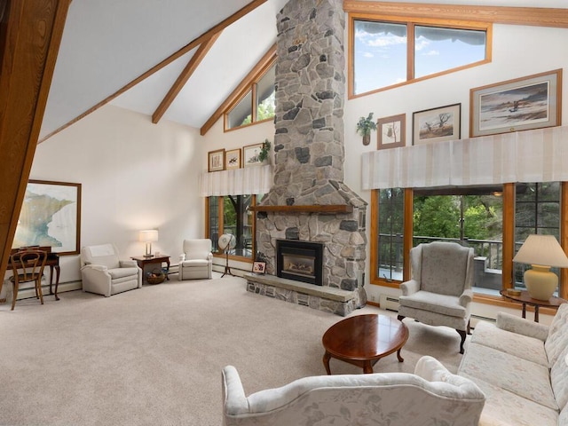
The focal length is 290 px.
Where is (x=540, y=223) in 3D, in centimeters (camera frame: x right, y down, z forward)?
(307, 12, 342)

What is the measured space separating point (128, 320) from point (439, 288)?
13.6ft

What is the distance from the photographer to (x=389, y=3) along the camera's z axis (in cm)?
433

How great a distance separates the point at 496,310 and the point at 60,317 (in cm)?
580

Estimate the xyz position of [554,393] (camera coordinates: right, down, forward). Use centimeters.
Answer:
(163, 109, 173)

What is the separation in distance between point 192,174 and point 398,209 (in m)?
5.15

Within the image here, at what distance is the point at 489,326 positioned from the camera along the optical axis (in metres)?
2.66

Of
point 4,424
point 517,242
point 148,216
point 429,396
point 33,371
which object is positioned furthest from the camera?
point 148,216

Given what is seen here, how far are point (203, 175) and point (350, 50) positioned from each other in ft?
14.5

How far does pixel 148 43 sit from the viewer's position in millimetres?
1896

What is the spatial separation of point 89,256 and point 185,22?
507 centimetres

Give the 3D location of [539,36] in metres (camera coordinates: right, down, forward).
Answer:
(2.98, -2.06, 3.35)

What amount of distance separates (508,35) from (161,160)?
6.56 meters

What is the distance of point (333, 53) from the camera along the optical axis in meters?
4.59

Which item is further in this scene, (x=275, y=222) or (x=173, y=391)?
(x=275, y=222)

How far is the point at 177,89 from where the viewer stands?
609cm

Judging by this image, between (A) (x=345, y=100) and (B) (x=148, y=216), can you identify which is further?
(B) (x=148, y=216)

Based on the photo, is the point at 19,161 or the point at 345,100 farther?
the point at 345,100

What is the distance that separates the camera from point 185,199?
722 cm

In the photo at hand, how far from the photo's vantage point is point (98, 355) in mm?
2918

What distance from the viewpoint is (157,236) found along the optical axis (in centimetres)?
625

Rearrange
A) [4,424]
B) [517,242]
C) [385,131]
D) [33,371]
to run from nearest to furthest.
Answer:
[4,424], [33,371], [517,242], [385,131]

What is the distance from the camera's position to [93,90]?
8.14 ft
